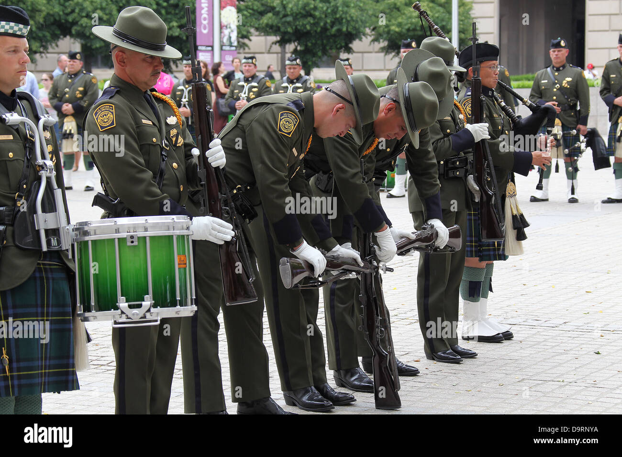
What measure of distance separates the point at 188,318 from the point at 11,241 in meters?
1.21

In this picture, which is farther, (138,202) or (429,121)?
(429,121)

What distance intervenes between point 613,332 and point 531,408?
7.11ft

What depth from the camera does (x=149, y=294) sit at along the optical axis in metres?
3.76

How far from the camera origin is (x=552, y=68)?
1466 cm

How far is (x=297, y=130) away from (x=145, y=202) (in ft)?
3.66

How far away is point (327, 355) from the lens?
6484mm

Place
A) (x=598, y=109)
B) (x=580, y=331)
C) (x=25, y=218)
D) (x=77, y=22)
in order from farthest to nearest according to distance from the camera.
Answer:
(x=77, y=22)
(x=598, y=109)
(x=580, y=331)
(x=25, y=218)

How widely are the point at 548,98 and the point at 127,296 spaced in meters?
12.0

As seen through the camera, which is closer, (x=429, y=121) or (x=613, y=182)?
(x=429, y=121)

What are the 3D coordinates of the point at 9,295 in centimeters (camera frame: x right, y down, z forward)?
(-128, 28, 376)

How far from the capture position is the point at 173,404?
536 cm

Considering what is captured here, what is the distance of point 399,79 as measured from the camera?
5.20 metres

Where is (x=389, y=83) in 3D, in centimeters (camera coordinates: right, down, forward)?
(106, -196, 1198)

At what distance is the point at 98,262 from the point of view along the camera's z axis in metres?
3.75

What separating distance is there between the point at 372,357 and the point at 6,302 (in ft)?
8.99

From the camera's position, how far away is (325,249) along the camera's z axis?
5.13m

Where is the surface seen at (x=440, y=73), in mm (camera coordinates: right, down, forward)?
(840, -1001, 5730)

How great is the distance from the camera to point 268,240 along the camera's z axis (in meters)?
5.09

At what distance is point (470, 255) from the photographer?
688 cm

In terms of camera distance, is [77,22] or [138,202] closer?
[138,202]
